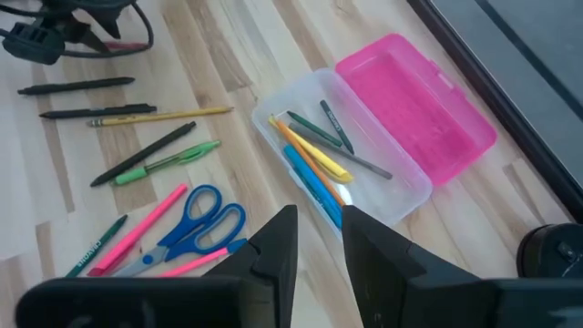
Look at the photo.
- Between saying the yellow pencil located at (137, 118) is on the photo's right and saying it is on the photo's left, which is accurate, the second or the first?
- the second
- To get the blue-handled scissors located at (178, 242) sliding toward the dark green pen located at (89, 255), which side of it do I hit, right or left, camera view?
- right
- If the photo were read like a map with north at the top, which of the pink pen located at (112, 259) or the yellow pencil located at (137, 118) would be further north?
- the yellow pencil
